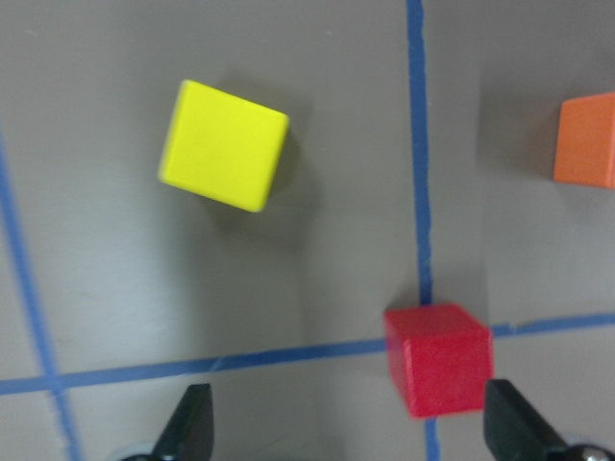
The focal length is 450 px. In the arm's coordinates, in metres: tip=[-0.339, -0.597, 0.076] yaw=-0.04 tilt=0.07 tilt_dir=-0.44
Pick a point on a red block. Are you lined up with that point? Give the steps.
Red block: pixel (438, 346)
Going straight down, the gripper lands at: (322, 307)
Error right in the image ≈ 0.053 m
Error up in the image ≈ -0.007 m
Image right, in the arm's axes = (cos(yaw), sin(yaw)) = (cos(-0.04), sin(-0.04)) = (0.999, -0.040)
Image up, in the arm's axes = (-sin(yaw), cos(yaw)) = (0.040, 0.999)
Move = error right × image right + error up × image up = 0.053 × (0.999, -0.040) + (-0.007) × (0.040, 0.999) = (0.053, -0.009) m
New position = tip + move = (-0.339, -0.597) + (0.053, -0.009) = (-0.286, -0.606) m
Distance to move = √(0.053² + (-0.009)²) = 0.054 m
Lined up (within 0.02 m)? 0.054 ≥ 0.02, so no
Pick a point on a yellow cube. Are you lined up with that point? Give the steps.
Yellow cube: pixel (225, 139)
Going straight down, the gripper lands at: (322, 307)
Error right in the image ≈ -0.044 m
Error up in the image ≈ 0.093 m
Image right, in the arm's axes = (cos(yaw), sin(yaw)) = (cos(-0.04), sin(-0.04)) = (0.999, -0.040)
Image up, in the arm's axes = (-sin(yaw), cos(yaw)) = (0.040, 0.999)
Move = error right × image right + error up × image up = -0.044 × (0.999, -0.040) + 0.093 × (0.040, 0.999) = (-0.040, 0.095) m
New position = tip + move = (-0.339, -0.597) + (-0.040, 0.095) = (-0.379, -0.502) m
Distance to move = √((-0.040)² + 0.095²) = 0.103 m
Lined up (within 0.02 m)? 0.103 ≥ 0.02, so no
